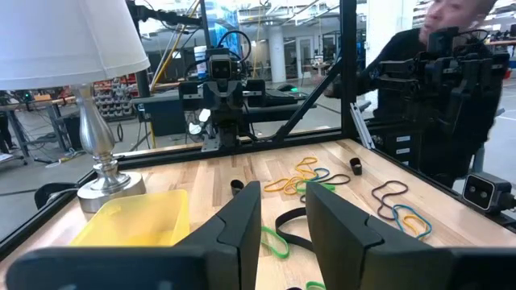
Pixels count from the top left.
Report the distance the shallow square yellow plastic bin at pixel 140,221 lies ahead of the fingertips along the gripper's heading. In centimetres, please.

20.4 centimetres

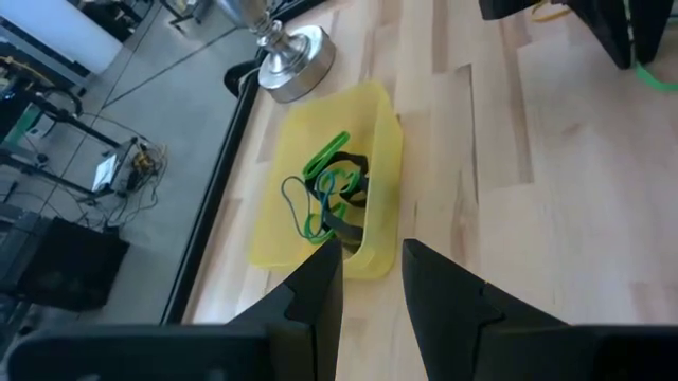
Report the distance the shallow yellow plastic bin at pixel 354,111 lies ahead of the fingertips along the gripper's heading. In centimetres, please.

29.2 centimetres

